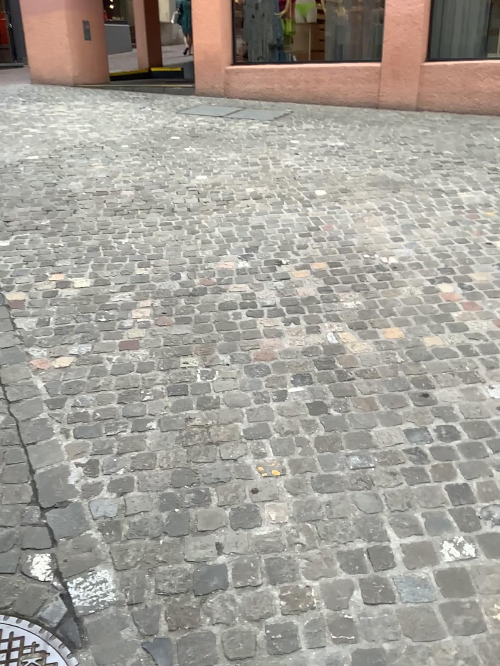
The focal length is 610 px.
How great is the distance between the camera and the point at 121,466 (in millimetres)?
2182

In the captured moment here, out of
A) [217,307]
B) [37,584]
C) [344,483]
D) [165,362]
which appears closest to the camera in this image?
[37,584]

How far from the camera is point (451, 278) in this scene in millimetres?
3437

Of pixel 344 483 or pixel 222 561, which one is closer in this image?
pixel 222 561

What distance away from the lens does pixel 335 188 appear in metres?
4.95

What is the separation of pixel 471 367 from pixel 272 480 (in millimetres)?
1090

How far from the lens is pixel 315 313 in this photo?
3131mm

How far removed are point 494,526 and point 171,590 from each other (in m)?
0.98

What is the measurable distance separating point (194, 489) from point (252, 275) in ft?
5.68

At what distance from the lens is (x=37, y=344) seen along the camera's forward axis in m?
2.93

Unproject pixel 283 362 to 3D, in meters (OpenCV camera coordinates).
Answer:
(0.15, 0.13, 2.74)

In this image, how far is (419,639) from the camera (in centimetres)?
159

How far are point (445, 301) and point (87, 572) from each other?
2.21m

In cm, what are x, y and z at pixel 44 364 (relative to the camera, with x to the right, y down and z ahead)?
(-93, 14, 277)

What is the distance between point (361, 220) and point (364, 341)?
1.69 meters

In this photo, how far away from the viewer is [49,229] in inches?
170

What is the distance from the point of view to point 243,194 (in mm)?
4897

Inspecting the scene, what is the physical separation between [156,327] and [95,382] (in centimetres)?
52

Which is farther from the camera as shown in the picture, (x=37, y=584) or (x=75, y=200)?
(x=75, y=200)

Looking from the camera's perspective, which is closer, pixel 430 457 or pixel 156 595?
pixel 156 595

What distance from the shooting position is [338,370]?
8.71 ft

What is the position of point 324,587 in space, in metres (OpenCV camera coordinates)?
(0.21, 0.70, 1.72)

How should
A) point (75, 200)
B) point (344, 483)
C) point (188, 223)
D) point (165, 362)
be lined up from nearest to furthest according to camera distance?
1. point (344, 483)
2. point (165, 362)
3. point (188, 223)
4. point (75, 200)
